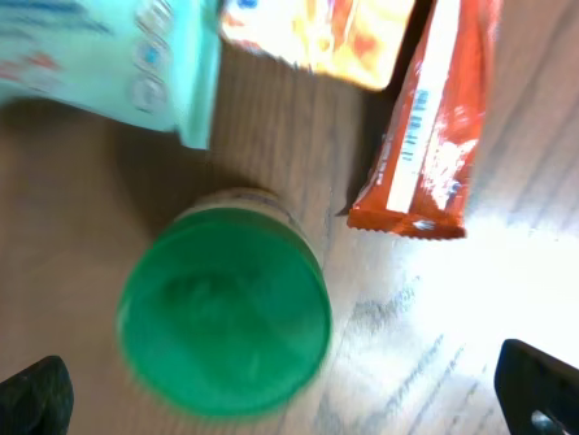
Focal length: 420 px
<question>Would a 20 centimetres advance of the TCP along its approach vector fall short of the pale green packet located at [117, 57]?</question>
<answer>nope</answer>
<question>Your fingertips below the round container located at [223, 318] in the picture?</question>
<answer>Yep.</answer>
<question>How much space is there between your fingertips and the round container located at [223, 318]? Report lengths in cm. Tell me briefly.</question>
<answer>That's about 4.0 centimetres.</answer>
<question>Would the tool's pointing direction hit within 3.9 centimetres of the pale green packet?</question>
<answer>nope</answer>
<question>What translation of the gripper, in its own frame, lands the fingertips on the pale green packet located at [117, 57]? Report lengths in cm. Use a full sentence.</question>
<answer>Go 6.1 centimetres to the left, 6.5 centimetres up and 10.2 centimetres forward.</answer>
